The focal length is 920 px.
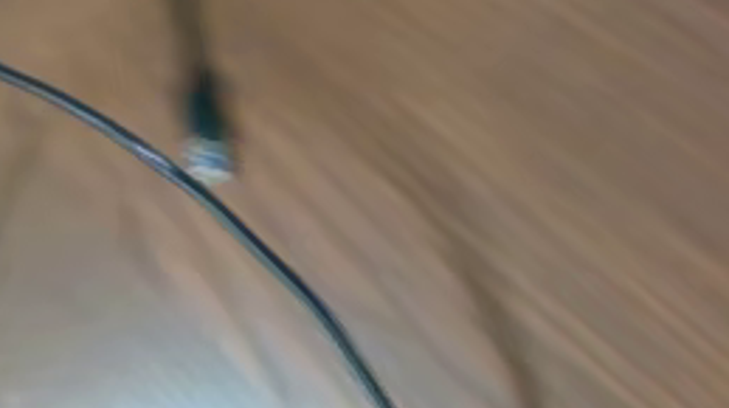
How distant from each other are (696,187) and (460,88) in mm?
79

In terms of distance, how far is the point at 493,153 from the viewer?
1.032ft

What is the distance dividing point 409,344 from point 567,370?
0.05 meters

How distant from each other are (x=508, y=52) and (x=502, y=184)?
0.04 meters

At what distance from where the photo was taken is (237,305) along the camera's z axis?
0.33 m

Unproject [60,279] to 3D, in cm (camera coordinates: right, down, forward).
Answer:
(-12.3, 3.1, 35.3)

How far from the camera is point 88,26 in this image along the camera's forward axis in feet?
1.23

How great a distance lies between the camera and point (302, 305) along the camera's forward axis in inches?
12.70

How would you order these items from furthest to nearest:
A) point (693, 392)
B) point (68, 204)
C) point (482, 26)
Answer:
point (68, 204) > point (482, 26) > point (693, 392)

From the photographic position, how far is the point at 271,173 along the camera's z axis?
1.102 ft

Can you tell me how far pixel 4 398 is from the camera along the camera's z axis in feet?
1.15

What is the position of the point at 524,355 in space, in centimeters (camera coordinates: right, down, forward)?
(4.8, 4.8, 29.9)

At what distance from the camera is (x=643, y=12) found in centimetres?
31.0

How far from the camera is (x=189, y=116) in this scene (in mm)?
350

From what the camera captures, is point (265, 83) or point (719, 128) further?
point (265, 83)

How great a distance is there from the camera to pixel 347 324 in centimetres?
31.7

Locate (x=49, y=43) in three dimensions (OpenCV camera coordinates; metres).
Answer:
(-0.135, -0.069, 0.378)

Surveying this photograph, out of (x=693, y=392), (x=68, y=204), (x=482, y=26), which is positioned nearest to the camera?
(x=693, y=392)

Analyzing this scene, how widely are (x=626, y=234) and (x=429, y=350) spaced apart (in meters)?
0.07

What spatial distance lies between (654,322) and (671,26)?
0.09 m

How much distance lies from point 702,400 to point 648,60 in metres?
0.10

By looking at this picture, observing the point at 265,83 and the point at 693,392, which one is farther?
the point at 265,83

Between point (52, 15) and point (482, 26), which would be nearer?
point (482, 26)
